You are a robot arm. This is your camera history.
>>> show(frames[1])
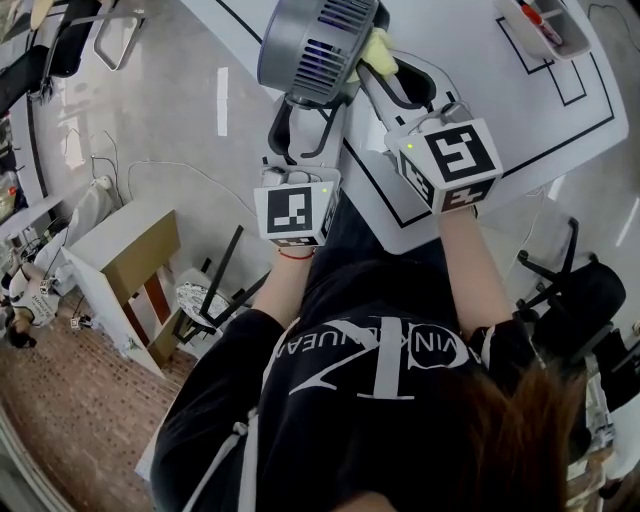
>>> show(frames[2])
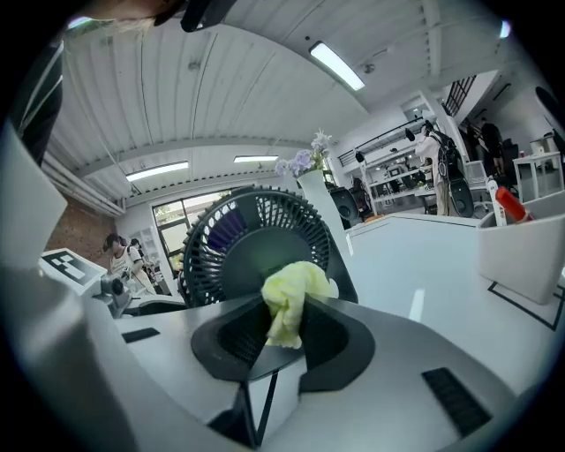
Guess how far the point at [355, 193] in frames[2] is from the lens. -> 123.3 in
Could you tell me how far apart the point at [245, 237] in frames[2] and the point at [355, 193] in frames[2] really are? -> 143.1 in
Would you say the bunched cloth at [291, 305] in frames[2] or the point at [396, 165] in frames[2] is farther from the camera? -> the point at [396, 165] in frames[2]
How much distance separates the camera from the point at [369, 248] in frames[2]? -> 12.3 in
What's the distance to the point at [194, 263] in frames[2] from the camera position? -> 3.5 in
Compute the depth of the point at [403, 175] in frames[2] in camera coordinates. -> 79.6 in
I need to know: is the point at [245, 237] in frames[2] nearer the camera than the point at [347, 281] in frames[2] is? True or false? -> true
